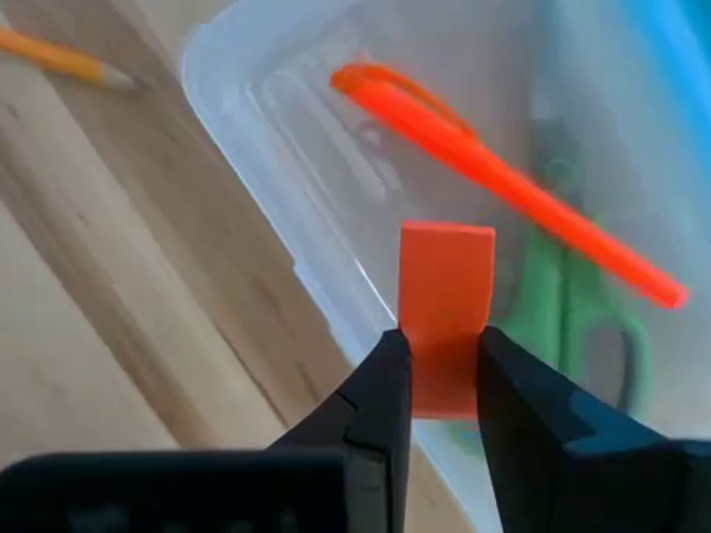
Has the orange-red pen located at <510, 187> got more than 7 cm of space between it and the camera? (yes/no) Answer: Yes
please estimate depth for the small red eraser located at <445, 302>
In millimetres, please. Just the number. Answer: 101
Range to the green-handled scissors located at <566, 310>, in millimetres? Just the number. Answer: 167
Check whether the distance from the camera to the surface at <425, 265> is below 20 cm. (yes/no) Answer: Yes
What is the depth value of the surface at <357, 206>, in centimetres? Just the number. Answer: 17.8
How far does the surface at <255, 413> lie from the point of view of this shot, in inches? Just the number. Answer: 8.0
